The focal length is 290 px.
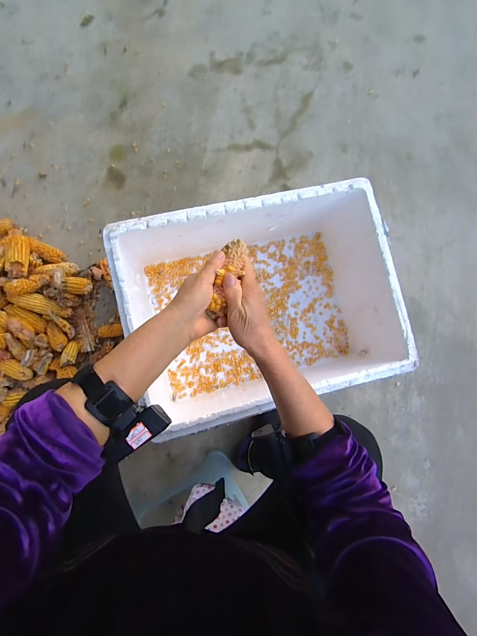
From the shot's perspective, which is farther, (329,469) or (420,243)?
(420,243)

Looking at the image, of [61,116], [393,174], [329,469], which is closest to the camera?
[329,469]

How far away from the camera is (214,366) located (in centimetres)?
82.5

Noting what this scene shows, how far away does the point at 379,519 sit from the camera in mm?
292

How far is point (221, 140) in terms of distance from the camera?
93.1 cm

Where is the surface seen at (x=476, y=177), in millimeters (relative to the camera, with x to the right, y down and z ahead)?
(865, -512, 1053)

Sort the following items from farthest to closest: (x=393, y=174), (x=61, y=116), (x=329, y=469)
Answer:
(x=393, y=174), (x=61, y=116), (x=329, y=469)

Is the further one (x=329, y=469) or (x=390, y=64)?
(x=390, y=64)

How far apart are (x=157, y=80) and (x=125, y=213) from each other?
0.46 m

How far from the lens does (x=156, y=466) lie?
32.38 inches

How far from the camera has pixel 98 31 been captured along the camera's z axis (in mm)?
920

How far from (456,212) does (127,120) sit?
114.7cm

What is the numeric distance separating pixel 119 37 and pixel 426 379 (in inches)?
57.92

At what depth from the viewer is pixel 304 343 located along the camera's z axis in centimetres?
85.9

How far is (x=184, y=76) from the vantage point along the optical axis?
93.7 cm

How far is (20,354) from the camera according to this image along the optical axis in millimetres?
774

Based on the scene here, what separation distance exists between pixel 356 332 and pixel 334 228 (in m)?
0.30

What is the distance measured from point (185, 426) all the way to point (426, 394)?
0.79 meters

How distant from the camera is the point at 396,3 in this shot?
108.6cm

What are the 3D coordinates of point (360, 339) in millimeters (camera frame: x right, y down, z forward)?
(346, 60, 822)

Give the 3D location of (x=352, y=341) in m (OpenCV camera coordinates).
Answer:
(0.339, 0.071, 0.863)

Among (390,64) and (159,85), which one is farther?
(390,64)

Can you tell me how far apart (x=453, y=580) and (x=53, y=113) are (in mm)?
1876
